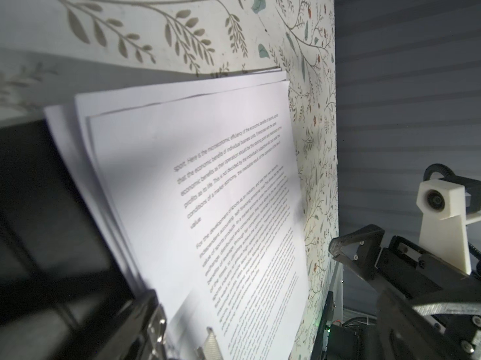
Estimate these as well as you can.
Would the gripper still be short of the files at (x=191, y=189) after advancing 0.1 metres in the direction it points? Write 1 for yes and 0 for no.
0

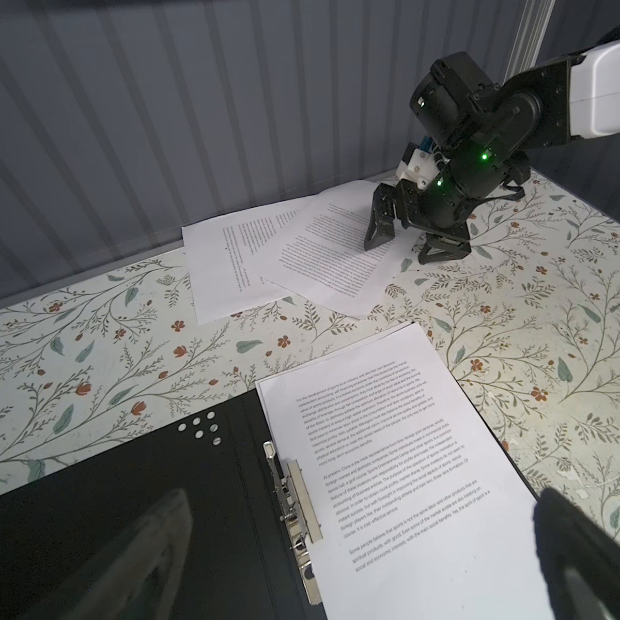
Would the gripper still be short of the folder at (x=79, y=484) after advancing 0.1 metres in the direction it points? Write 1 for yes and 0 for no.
1

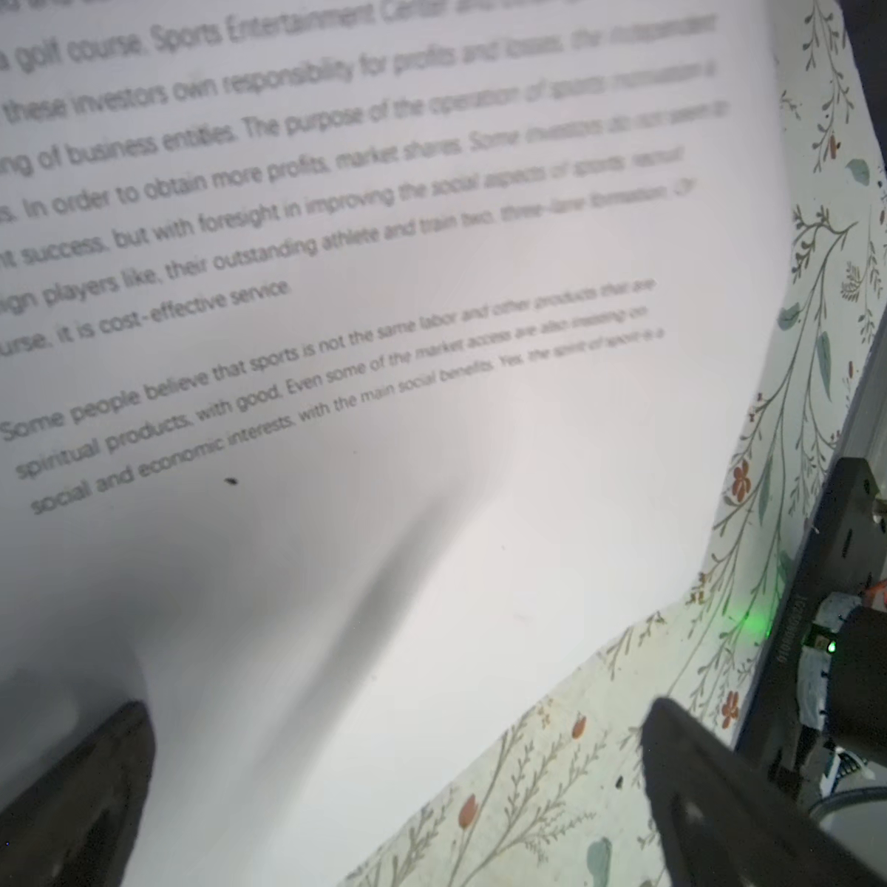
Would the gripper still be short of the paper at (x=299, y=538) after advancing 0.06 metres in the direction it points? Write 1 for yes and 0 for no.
0

